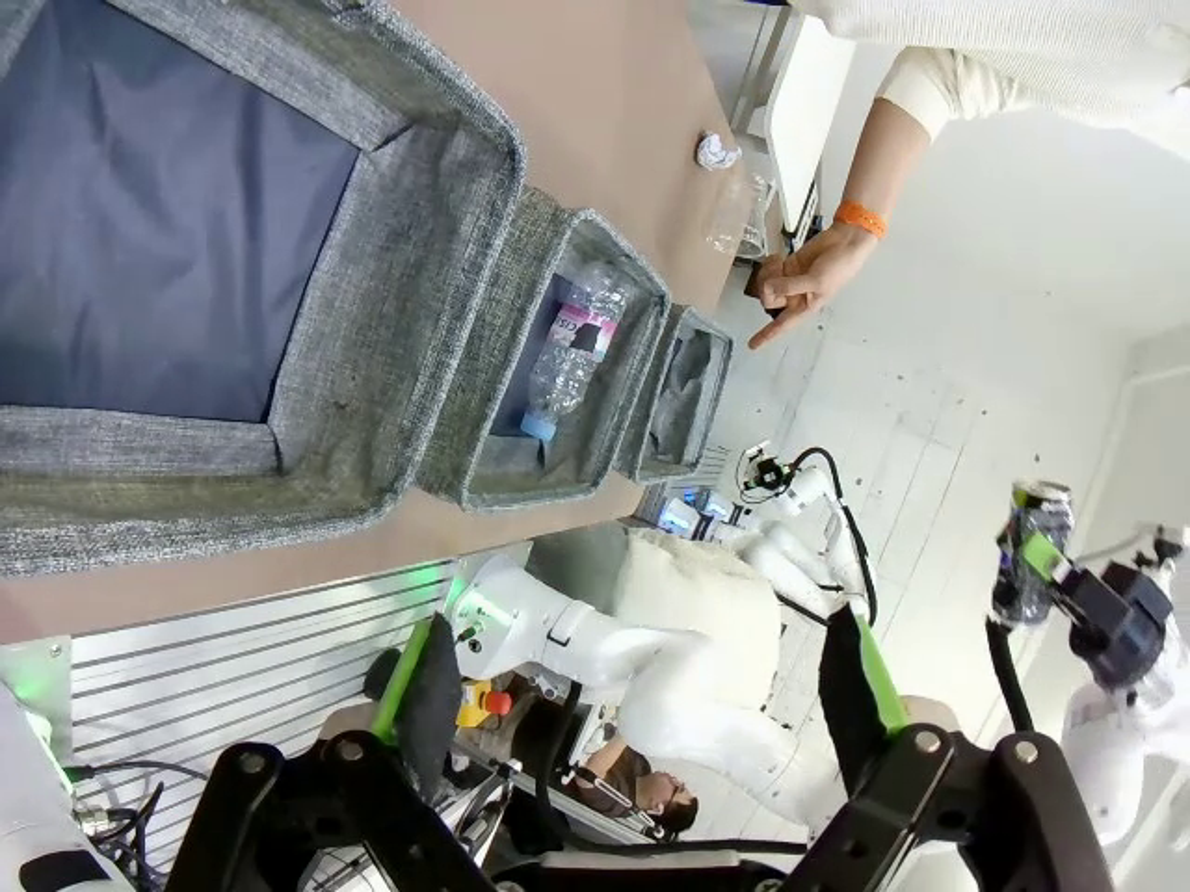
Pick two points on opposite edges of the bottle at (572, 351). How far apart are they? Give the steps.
Actual size: about 4.9 cm
Endpoints: (549, 340), (598, 363)
Apparent size = sqrt((598 - 549)^2 + (363 - 340)^2) = 54 px
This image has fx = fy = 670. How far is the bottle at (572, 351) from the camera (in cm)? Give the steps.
Distance = focal length * actual size / apparent size = 670 * 4.9 / 54 = 60.8 cm
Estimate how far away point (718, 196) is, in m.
0.92
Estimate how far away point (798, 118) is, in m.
1.23
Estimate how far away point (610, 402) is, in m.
0.68
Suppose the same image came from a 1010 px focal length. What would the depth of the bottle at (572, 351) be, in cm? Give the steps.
Distance = focal length * actual size / apparent size = 1010 * 4.9 / 54 = 91.6 cm
